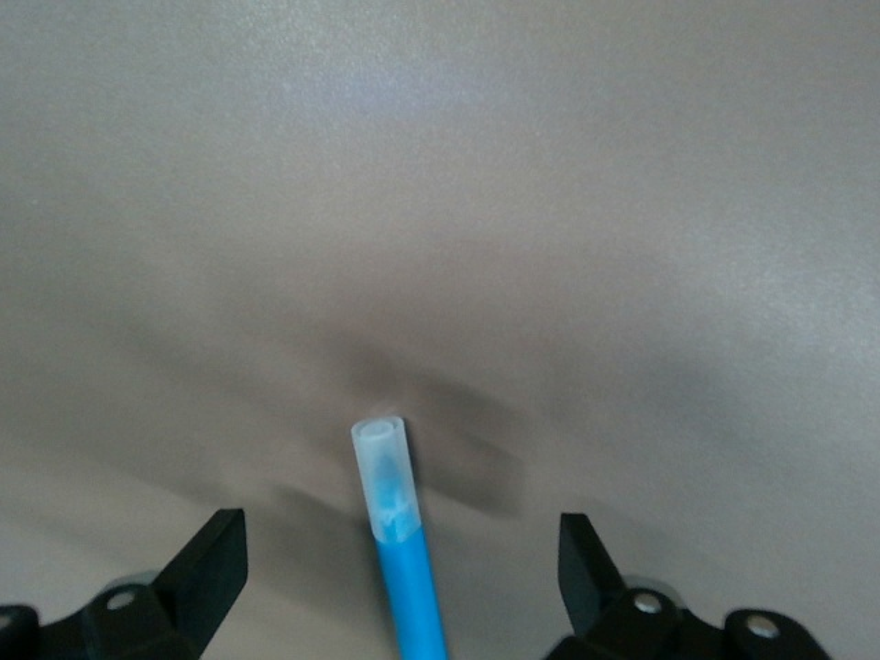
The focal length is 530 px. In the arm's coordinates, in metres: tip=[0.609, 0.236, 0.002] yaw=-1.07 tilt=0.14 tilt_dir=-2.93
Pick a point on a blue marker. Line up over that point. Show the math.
Blue marker: at (411, 585)
Going straight down, the gripper lands at: (408, 525)
Offset right in the image ≈ 0.000 m
Offset up in the image ≈ -0.021 m
Image right, in the arm's axes = (cos(yaw), sin(yaw)) = (cos(-1.07), sin(-1.07)) = (0.480, -0.877)
Image up, in the arm's axes = (-sin(yaw), cos(yaw)) = (0.877, 0.480)
Move = offset right × image right + offset up × image up = 0.000 × (0.480, -0.877) + (-0.021) × (0.877, 0.480) = (-0.018, -0.010) m
Target = tip + move = (0.609, 0.236) + (-0.018, -0.010) = (0.591, 0.226) m
Distance to move = √((-0.018)² + (-0.010)²) = 0.021 m
Already lined up (within 0.02 m)? 0.021 ≥ 0.02, so no
